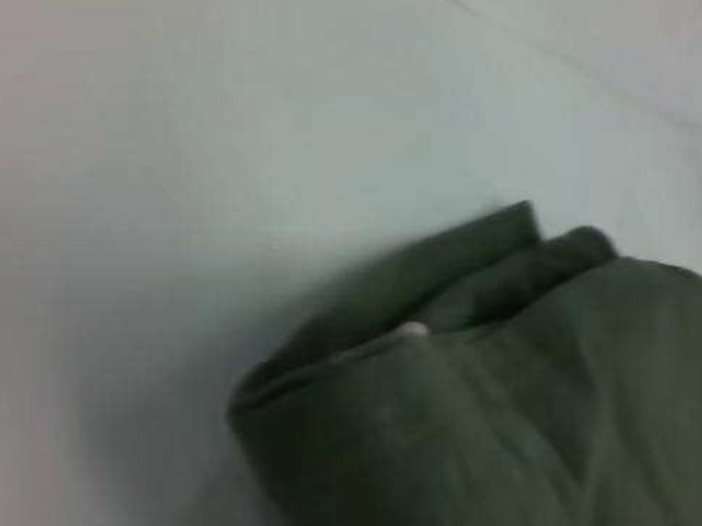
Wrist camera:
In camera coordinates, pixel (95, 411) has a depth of 7.9 in.
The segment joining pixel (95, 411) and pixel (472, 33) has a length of 11.5 in.
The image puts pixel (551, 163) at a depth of 17.3 in.
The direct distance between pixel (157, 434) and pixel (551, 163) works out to 11.3 in.
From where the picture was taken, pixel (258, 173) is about 10.8 in away.
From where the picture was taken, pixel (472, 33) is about 16.8 in away.
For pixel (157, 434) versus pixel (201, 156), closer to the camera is pixel (157, 434).
